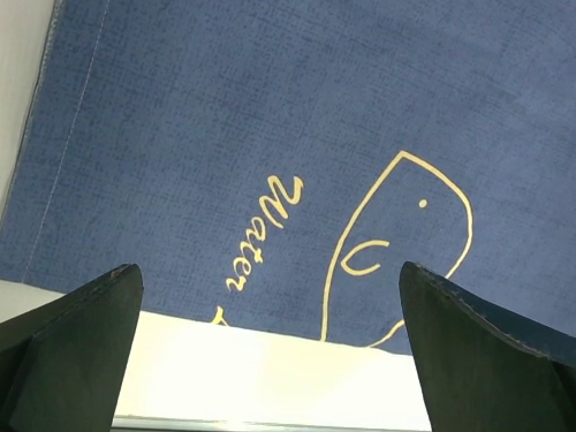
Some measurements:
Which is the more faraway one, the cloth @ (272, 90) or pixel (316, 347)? Pixel (316, 347), I'd say.
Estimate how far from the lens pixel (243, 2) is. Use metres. That's 0.248 m.
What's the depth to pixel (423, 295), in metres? 0.128 m.
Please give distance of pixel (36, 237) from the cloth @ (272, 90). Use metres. 0.160 m
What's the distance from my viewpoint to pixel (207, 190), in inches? 10.7 in or so.
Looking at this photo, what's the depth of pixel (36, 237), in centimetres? I'd estimate 24.6 cm.
